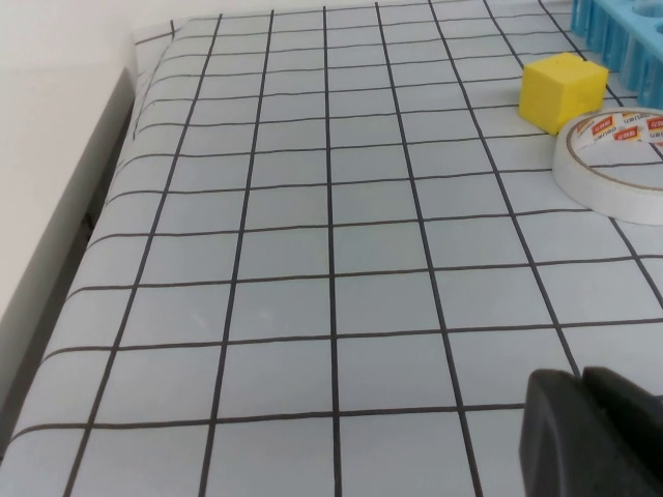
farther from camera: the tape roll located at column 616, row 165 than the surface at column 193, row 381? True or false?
True
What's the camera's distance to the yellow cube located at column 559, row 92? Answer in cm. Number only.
38.7
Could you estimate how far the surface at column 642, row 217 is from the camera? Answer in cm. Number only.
33.1
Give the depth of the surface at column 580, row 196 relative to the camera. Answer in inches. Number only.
13.7
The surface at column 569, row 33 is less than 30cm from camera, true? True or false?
False
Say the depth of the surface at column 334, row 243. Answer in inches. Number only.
13.3
